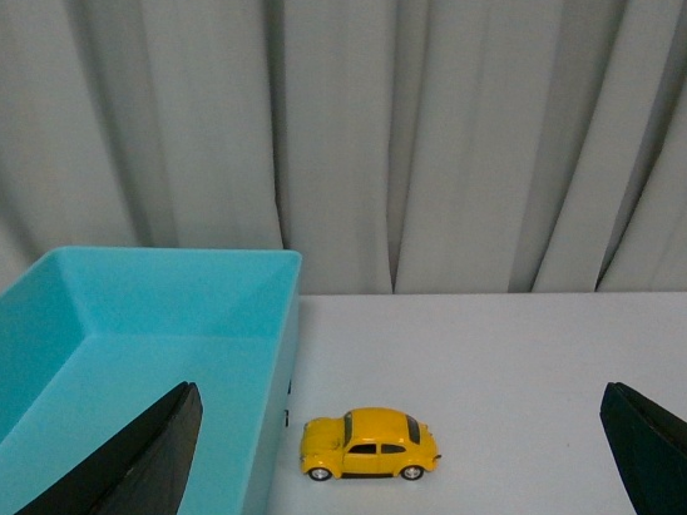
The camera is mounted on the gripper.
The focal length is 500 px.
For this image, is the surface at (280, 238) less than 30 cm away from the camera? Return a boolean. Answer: False
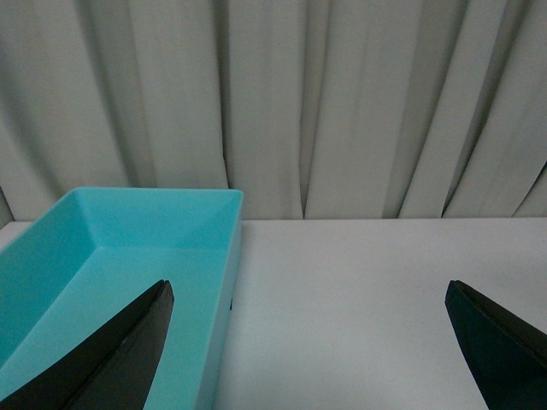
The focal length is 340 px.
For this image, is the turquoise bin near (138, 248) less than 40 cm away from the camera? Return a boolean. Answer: False
